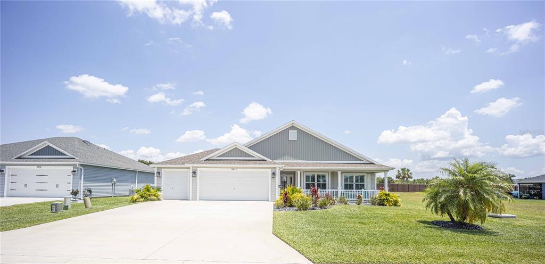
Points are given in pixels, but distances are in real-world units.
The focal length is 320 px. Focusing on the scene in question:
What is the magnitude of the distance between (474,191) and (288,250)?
7.31 meters

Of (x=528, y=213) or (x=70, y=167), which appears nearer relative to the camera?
(x=528, y=213)

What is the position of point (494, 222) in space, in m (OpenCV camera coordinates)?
(9.15, 3.72, 13.16)

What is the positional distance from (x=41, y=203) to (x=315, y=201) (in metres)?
16.3

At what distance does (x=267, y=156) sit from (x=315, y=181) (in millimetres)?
4046

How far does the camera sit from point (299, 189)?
705 inches

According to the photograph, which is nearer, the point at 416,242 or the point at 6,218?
the point at 416,242

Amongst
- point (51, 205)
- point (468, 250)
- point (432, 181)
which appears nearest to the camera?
point (468, 250)

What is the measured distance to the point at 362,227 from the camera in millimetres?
10875

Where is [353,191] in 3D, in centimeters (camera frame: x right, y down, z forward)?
(552, 407, 2172)

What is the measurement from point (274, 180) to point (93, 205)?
34.6ft

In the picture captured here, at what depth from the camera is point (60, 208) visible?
1469 cm

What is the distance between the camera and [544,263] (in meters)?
7.01

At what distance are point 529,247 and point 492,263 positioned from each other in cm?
268

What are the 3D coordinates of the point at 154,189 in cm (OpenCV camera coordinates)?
(-737, 357, 1997)

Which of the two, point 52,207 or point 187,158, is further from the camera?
point 187,158

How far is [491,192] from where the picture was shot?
10562 mm

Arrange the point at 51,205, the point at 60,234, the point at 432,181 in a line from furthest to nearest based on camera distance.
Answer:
1. the point at 51,205
2. the point at 432,181
3. the point at 60,234

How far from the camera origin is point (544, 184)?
36312mm

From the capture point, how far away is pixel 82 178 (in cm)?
2270

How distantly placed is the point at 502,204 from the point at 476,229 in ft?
3.89

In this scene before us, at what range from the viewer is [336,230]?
400 inches

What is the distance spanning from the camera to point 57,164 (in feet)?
73.6
